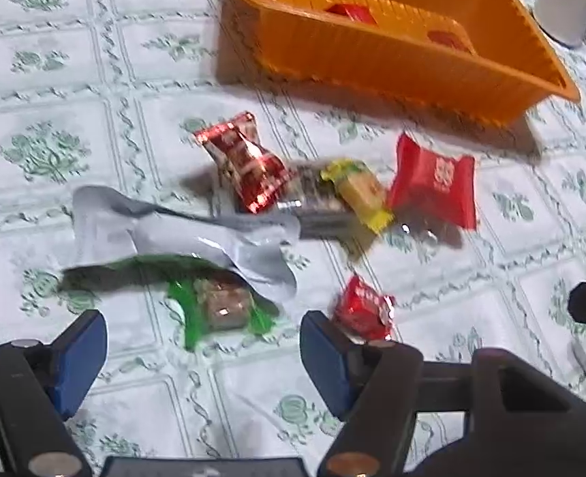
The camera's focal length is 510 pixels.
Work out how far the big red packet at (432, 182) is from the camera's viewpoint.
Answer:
11 inches or so.
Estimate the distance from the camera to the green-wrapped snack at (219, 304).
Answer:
Around 9 inches.
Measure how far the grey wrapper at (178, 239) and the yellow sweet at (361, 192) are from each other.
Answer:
Roughly 4 inches in a straight line.
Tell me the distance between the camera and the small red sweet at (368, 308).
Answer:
I'd estimate 10 inches.
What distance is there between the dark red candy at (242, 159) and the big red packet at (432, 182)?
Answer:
Close to 4 inches.
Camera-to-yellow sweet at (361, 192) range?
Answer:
Around 11 inches.
